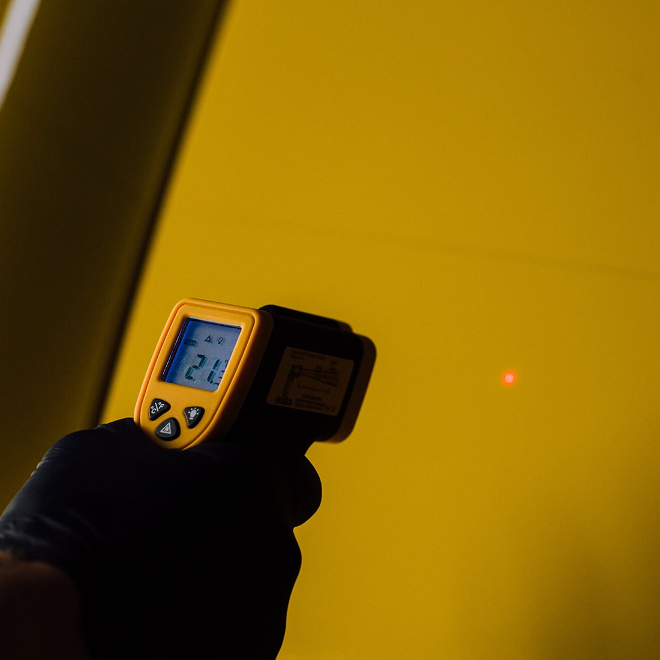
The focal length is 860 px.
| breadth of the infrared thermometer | 0.044 metres |
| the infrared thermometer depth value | 0.274 metres |
